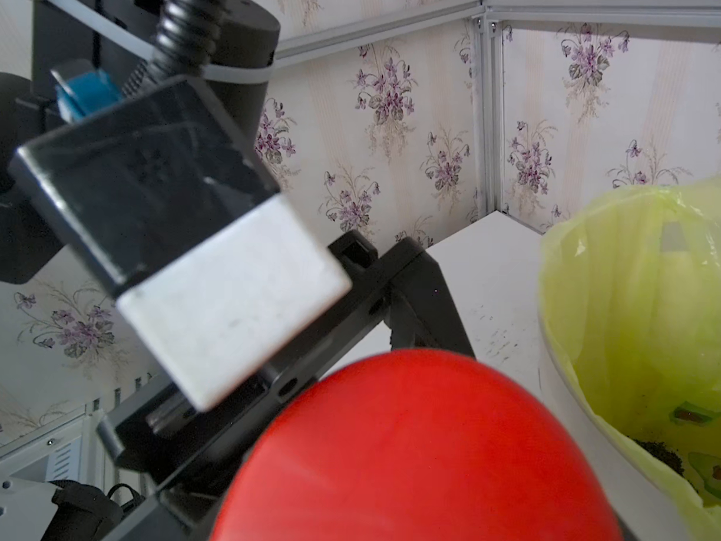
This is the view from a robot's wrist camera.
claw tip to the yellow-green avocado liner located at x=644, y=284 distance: 0.307 meters
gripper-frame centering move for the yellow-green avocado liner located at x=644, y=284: right 0.189 meters and down 0.082 meters
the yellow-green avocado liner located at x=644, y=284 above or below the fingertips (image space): above
